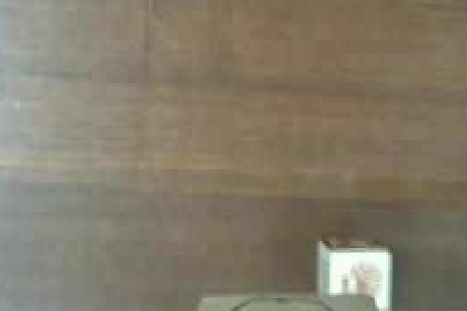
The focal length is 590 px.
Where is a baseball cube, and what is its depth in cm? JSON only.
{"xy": [354, 261], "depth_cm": 27.2}
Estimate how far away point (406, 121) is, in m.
0.302
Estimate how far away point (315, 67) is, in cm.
29.3
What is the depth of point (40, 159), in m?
0.276
